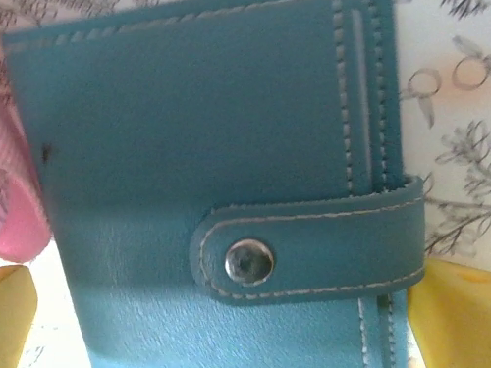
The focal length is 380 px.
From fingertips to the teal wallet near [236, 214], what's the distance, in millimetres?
27mm
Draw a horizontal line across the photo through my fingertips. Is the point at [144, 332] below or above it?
below
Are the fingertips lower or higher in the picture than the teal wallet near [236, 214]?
lower
